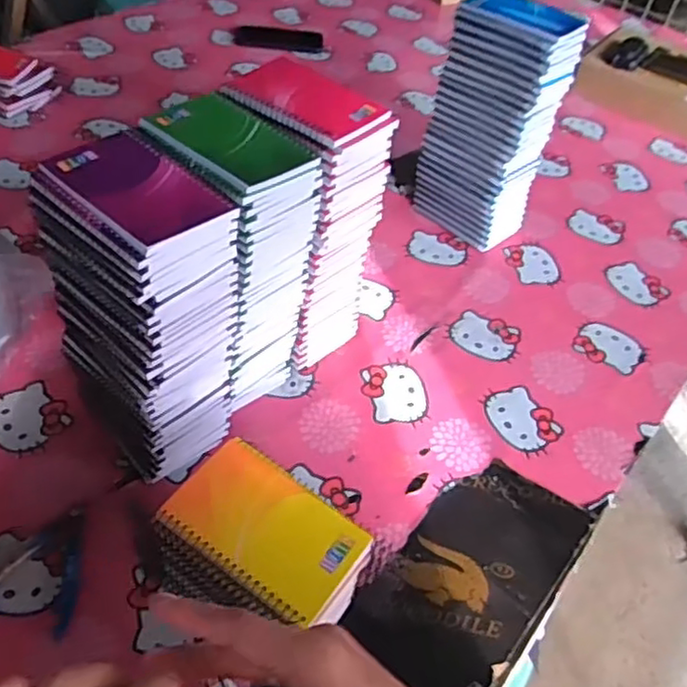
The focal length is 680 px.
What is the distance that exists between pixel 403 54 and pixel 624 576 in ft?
4.263

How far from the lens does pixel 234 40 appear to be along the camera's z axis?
4.382 ft

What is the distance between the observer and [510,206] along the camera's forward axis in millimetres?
949

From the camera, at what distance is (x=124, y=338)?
1.709 ft

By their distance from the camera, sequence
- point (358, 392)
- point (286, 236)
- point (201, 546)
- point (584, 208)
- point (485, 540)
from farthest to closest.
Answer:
point (584, 208)
point (358, 392)
point (485, 540)
point (286, 236)
point (201, 546)

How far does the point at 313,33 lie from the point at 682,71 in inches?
29.12

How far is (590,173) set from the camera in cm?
114.2

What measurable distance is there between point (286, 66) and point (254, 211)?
201 millimetres

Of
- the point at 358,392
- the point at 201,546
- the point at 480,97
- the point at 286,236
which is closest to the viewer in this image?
the point at 201,546

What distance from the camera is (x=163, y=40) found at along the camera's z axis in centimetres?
131.1

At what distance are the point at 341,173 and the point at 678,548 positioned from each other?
5.107ft

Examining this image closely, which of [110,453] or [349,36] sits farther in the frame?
[349,36]

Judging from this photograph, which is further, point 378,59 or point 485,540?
point 378,59

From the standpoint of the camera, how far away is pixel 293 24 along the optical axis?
1454 mm

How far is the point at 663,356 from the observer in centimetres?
84.6

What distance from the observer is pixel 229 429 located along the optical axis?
68.4cm

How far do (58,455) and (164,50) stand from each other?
0.910m

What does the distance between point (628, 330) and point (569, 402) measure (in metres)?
0.175

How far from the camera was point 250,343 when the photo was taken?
2.085 ft

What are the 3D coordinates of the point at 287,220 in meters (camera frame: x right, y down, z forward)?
(-0.047, -0.103, 0.567)

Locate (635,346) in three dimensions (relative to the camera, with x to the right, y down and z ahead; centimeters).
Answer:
(36.1, 0.4, 85.6)

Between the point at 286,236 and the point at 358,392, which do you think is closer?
the point at 286,236

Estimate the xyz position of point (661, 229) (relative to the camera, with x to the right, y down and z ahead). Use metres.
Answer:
(0.481, -0.172, 1.049)
